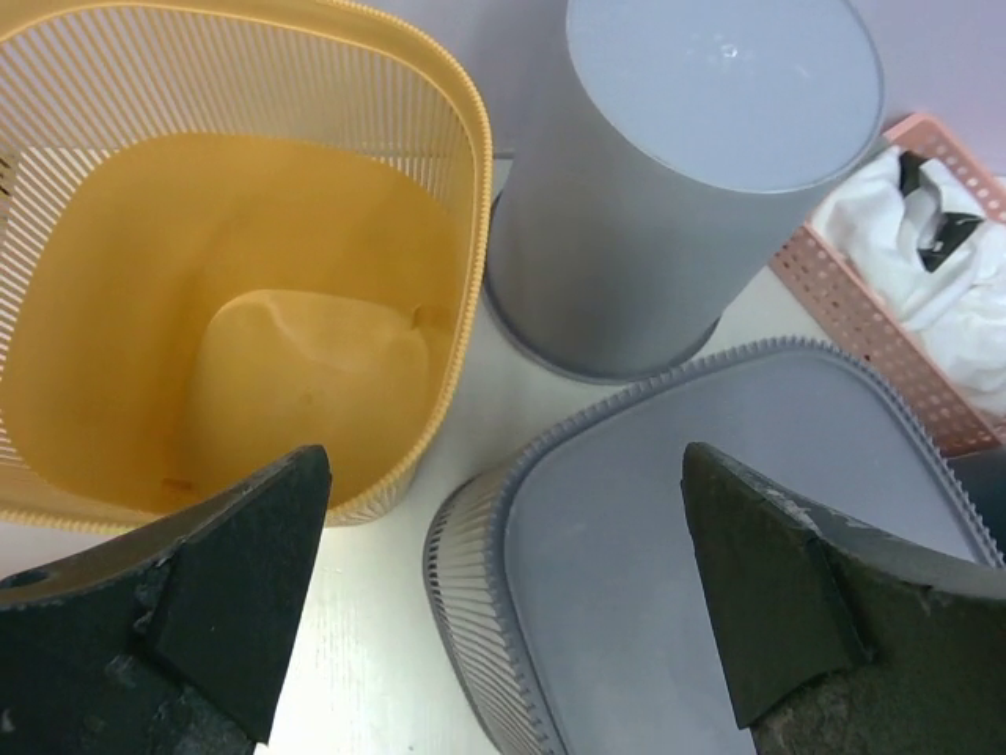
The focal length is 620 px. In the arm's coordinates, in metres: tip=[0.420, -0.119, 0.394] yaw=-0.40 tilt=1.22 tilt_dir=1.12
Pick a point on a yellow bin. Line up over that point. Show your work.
Yellow bin: pixel (245, 181)
Spot straight below the gripper: (478, 502)
Error right in the picture ≈ -0.146 m
Error up in the picture ≈ 0.224 m
Picture right, in the arm's axes = (cos(yaw), sin(yaw)) = (cos(-0.40), sin(-0.40)) = (0.921, -0.389)
Picture up, in the arm's axes = (-sin(yaw), cos(yaw)) = (0.389, 0.921)
Move = error right · picture right + error up · picture up = -0.146 · (0.921, -0.389) + 0.224 · (0.389, 0.921) = (-0.047, 0.263) m
New position = tip + move = (0.420, -0.119) + (-0.047, 0.263) = (0.373, 0.144) m
Distance to move = √((-0.047)² + 0.263²) = 0.267 m
Lined up before the move (within 0.02 m)? 0.267 ≥ 0.02, so no
